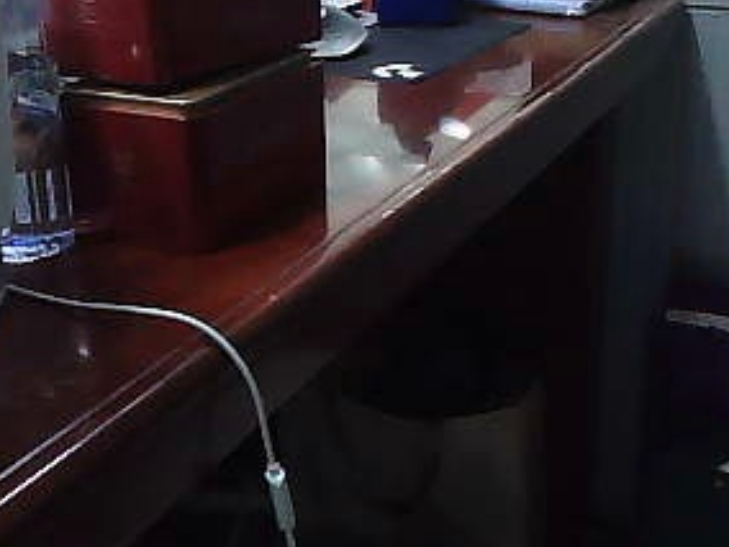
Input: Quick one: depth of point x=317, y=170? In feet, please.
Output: Estimated at 2.4ft.
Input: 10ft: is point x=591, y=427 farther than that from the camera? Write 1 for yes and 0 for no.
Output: 0
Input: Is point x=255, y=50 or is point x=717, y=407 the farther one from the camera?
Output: The farther one is point x=717, y=407.
